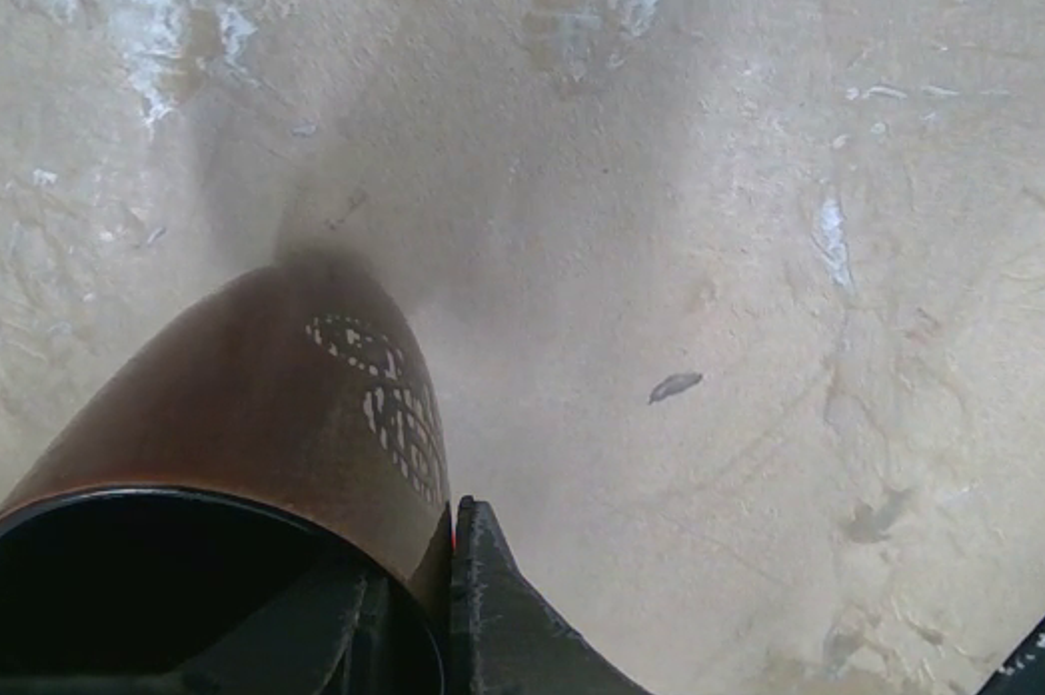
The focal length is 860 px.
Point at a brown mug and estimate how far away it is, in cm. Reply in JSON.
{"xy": [248, 454], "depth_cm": 10.9}
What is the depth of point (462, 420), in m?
0.224
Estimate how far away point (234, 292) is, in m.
0.154
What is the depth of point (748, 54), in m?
0.169
